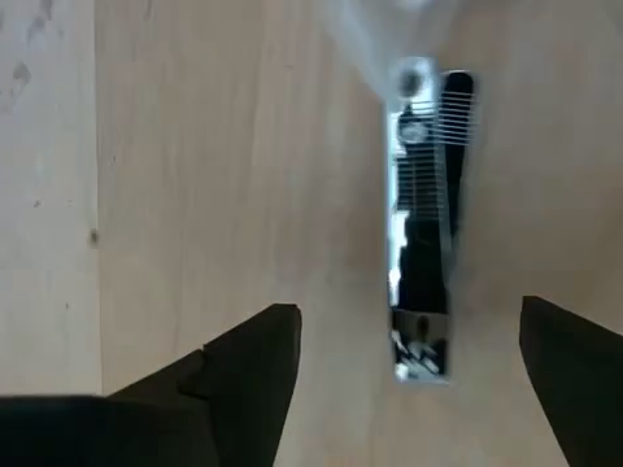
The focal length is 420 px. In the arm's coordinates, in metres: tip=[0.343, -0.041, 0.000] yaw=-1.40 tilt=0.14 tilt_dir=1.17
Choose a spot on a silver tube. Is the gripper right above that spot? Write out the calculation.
Silver tube: pixel (421, 234)
Going straight down, the gripper lands at: (409, 293)
Offset right in the image ≈ 0.003 m
Offset up in the image ≈ 0.018 m
Image right, in the arm's axes = (cos(yaw), sin(yaw)) = (cos(-1.40), sin(-1.40)) = (0.170, -0.985)
Image up, in the arm's axes = (-sin(yaw), cos(yaw)) = (0.985, 0.170)
Move = offset right × image right + offset up × image up = 0.003 × (0.170, -0.985) + 0.018 × (0.985, 0.170) = (0.018, 0.000) m
Goal = tip + move = (0.343, -0.041) + (0.018, 0.000) = (0.361, -0.041) m
Length of the move = √(0.018² + 0.000²) = 0.018 m
Lined up (within 0.02 m)? 0.018 < 0.02, so yes
